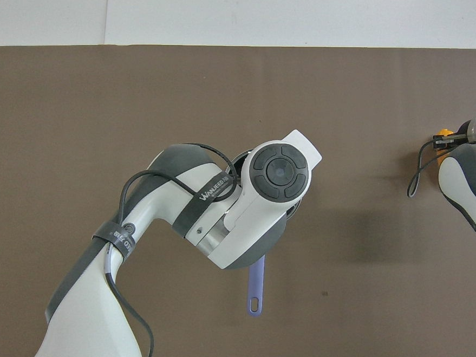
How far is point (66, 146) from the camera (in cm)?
88.8
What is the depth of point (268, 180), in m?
0.418
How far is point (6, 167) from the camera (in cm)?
88.2
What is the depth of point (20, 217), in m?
0.858
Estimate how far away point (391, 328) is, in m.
0.845
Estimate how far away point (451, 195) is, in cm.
59.3
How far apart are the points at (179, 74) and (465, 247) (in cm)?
80.0
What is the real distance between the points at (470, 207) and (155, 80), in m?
0.742
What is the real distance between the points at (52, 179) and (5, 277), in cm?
24.2
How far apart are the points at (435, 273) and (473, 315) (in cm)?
12.6
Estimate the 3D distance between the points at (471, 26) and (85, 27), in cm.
98.3
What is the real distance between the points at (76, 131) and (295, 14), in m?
0.618
